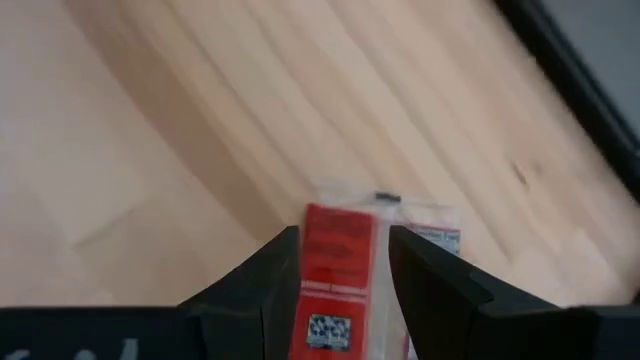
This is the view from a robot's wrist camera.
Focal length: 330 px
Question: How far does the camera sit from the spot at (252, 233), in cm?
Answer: 18.6 centimeters.

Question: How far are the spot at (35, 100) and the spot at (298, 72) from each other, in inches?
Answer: 5.8 inches.

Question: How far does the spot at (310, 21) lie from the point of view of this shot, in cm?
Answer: 22.2 centimeters.

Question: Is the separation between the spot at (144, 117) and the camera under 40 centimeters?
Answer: Yes.

